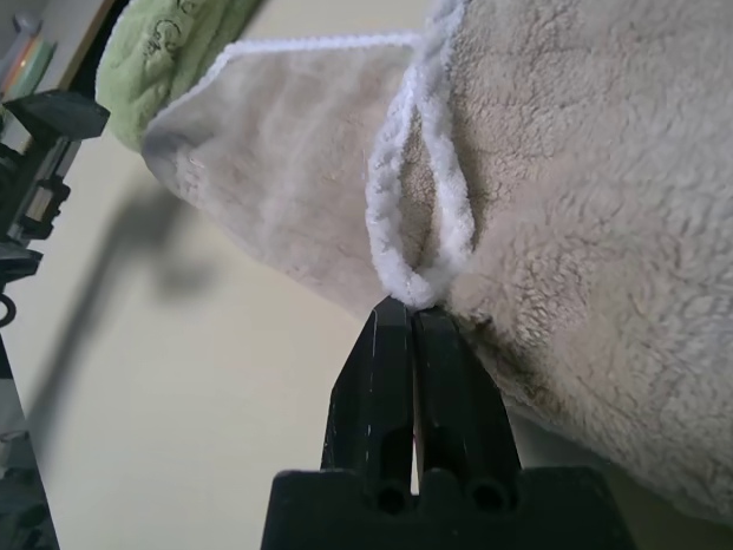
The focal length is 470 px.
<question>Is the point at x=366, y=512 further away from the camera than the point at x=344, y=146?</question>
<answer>No</answer>
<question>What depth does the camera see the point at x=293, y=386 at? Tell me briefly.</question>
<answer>I'd say 187 millimeters.</answer>
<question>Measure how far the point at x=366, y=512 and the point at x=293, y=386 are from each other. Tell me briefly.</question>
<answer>Straight line: 132 millimeters.</answer>
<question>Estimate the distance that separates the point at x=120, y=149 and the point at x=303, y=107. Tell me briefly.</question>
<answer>Roughly 354 millimeters.</answer>
